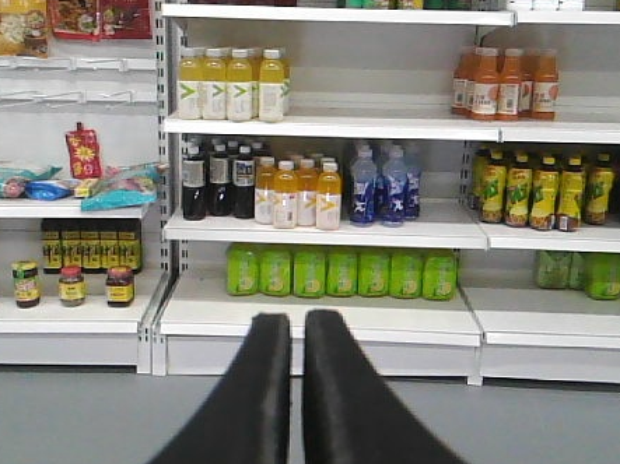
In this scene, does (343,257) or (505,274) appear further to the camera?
(505,274)

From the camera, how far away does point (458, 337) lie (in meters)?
1.903

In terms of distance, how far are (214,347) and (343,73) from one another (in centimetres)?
87.1

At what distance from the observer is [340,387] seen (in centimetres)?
9.2

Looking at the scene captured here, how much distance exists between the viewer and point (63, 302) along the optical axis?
199.9 centimetres

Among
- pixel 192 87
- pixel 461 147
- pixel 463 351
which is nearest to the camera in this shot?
pixel 192 87

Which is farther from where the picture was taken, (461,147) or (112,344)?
(461,147)

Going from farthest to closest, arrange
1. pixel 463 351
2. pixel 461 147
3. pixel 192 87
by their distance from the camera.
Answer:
1. pixel 461 147
2. pixel 463 351
3. pixel 192 87

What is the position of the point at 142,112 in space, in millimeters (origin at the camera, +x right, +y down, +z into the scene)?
(-511, -363, 2073)

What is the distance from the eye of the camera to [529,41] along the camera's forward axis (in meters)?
1.968

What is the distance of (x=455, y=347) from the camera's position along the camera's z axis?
1914 mm

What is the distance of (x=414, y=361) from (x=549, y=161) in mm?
662

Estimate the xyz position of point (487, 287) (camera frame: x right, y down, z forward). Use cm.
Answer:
(54.9, 17.0, 218.4)

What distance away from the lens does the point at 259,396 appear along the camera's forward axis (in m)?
0.089

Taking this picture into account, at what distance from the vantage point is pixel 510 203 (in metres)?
1.951

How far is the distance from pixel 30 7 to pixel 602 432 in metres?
1.921

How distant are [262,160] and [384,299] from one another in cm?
50.7

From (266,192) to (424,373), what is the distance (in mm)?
617

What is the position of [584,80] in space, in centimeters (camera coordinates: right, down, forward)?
(79.5, -44.3, 202.5)

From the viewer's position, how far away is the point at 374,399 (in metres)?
0.090

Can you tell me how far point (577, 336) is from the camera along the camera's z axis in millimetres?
1917

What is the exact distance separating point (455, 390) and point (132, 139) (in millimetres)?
1194
